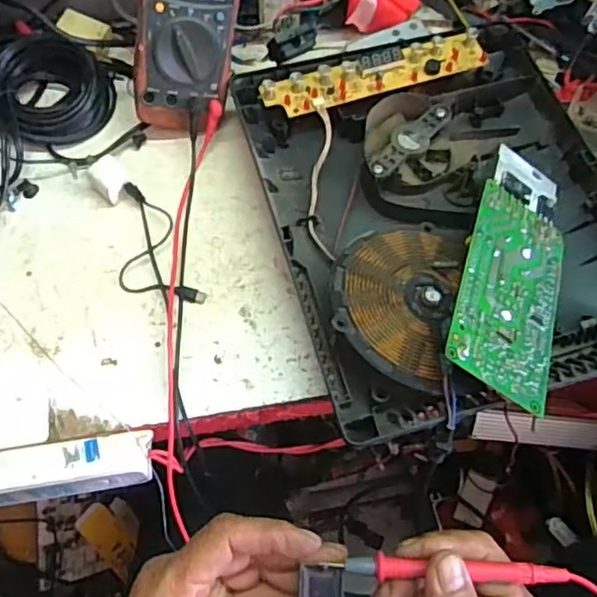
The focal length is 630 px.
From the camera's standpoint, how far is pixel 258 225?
0.542 metres

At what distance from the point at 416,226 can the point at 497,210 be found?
65 millimetres

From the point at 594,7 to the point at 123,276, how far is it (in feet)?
1.629

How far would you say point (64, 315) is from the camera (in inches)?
19.75

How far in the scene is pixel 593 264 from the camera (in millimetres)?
514

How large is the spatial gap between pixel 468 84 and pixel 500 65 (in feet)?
0.118

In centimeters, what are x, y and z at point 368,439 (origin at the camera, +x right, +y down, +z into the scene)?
(4.7, 9.3, 42.0)

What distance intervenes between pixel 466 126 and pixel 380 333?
245 mm

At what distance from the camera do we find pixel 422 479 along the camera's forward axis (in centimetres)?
93.8

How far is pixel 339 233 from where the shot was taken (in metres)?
0.521

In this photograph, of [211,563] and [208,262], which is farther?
[208,262]

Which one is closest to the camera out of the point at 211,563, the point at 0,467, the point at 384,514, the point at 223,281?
the point at 211,563

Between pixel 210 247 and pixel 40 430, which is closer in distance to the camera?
pixel 40 430

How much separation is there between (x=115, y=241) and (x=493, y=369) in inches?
12.60

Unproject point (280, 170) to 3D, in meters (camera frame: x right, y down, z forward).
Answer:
(-0.016, -0.112, 0.550)

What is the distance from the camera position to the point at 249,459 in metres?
0.713

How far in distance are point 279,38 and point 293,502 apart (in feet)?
2.392

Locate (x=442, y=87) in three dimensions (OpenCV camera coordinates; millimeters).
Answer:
(132, -193, 578)

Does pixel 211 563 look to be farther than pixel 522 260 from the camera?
No

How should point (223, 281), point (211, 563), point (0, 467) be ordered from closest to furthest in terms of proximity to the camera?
point (211, 563) < point (0, 467) < point (223, 281)

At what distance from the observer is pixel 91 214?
544mm

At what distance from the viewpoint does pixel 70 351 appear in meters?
0.489

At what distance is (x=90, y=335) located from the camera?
494 mm
